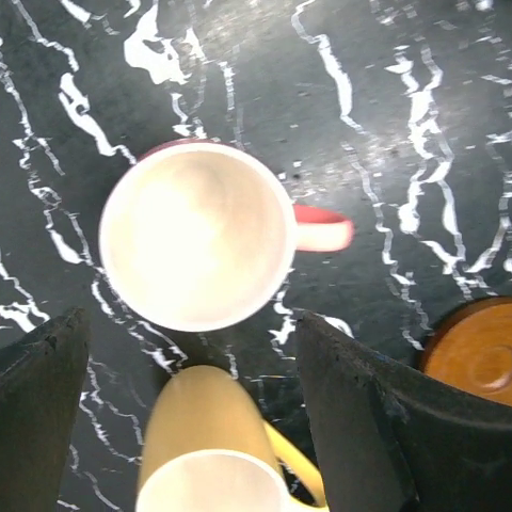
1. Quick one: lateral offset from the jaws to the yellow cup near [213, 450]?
0.4 inches right
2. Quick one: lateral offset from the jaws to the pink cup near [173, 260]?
0.4 inches left
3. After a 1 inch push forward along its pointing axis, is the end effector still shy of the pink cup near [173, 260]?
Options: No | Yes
Yes
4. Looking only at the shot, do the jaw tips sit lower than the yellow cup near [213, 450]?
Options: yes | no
no
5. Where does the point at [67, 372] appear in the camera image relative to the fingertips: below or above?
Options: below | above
below
